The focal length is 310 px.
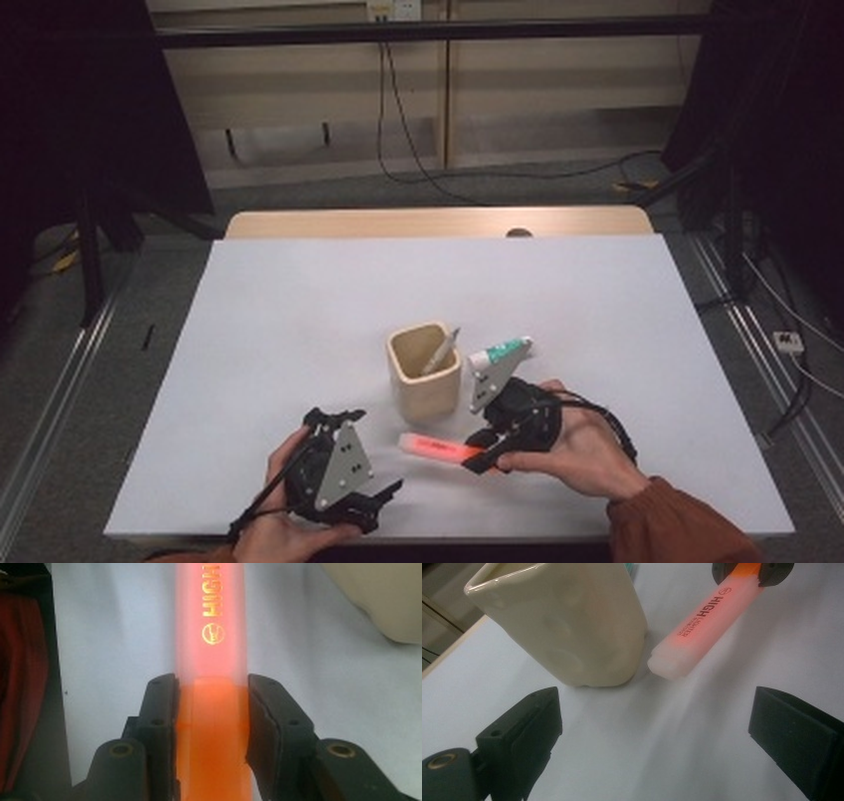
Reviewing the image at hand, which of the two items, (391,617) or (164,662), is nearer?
(391,617)

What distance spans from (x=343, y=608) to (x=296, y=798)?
11.2cm

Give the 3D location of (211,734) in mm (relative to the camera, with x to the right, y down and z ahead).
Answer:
(0, 13, 81)

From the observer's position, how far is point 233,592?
3.48 inches

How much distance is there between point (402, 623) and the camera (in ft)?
0.426

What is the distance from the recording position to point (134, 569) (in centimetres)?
17.4

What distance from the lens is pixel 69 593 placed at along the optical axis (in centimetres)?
17.4

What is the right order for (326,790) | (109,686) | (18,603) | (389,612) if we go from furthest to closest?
1. (18,603)
2. (109,686)
3. (389,612)
4. (326,790)

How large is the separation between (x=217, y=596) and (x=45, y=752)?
0.693ft

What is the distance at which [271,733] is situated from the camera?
74mm

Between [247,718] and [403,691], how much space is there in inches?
3.82

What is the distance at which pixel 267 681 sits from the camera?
93mm

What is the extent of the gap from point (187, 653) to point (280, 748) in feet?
0.114

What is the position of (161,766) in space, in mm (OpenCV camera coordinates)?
(-12, 20, 72)

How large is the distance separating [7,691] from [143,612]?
153 millimetres

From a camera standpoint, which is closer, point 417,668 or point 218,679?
point 218,679

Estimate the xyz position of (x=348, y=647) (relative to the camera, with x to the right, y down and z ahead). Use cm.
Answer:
(6.4, -1.7, 15.3)

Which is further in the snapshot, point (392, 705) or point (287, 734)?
point (392, 705)

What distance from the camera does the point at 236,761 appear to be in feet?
0.267

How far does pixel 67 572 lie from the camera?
177 mm

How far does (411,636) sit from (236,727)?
0.095 meters

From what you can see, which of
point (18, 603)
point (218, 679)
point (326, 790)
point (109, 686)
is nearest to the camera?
point (326, 790)

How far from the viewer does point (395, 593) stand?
12.2cm
